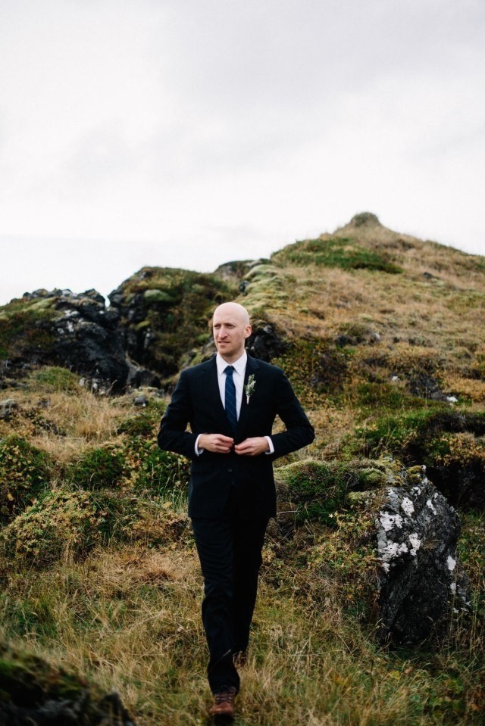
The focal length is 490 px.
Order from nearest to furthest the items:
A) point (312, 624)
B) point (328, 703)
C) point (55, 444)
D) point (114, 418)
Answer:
point (328, 703), point (312, 624), point (55, 444), point (114, 418)

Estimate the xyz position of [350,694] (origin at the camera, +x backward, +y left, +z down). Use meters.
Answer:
(-3.42, -0.75, 2.31)

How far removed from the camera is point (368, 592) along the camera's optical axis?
4.76 metres

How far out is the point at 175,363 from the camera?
599 inches

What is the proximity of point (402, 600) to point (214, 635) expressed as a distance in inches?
93.5

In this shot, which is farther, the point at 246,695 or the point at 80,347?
the point at 80,347

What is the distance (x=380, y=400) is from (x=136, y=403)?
188 inches

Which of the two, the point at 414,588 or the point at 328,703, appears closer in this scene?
the point at 328,703

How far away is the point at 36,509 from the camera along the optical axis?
5828 mm

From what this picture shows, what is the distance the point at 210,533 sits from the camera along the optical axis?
3535mm

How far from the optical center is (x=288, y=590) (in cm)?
497

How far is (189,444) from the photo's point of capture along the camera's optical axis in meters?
3.64

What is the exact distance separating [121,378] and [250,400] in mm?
9911

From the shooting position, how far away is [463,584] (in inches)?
206

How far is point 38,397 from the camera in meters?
9.45

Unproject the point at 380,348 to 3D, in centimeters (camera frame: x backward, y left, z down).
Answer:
(-1227, -345, -36)

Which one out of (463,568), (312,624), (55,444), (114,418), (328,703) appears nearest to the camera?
(328,703)

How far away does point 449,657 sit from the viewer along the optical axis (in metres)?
4.36

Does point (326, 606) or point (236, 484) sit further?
point (326, 606)

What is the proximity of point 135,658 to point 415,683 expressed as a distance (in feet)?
7.23

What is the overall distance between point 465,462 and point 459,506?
660mm

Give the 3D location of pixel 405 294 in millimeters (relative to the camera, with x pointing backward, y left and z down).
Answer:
(-18781, -6233, -2603)

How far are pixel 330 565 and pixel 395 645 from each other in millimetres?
904
